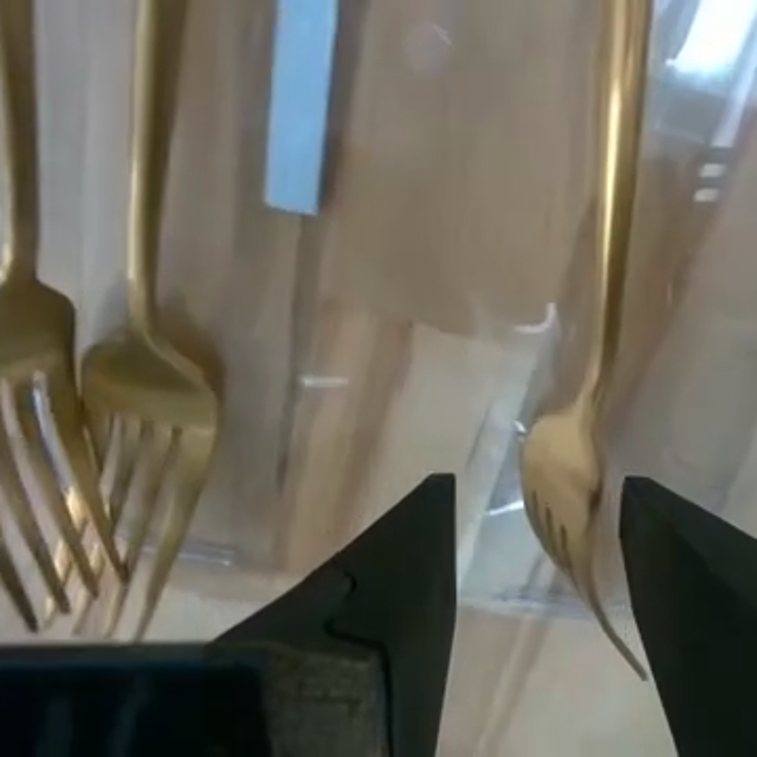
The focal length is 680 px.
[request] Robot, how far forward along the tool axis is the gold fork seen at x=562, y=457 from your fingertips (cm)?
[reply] around 2.7 cm
